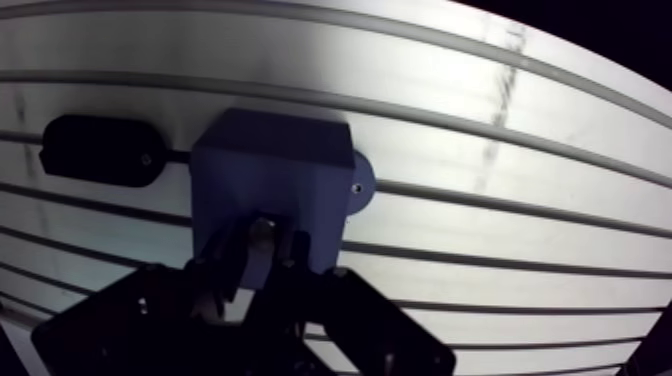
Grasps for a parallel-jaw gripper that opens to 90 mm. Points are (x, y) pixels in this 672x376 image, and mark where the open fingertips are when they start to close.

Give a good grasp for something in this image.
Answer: [[100, 102], [105, 189]]

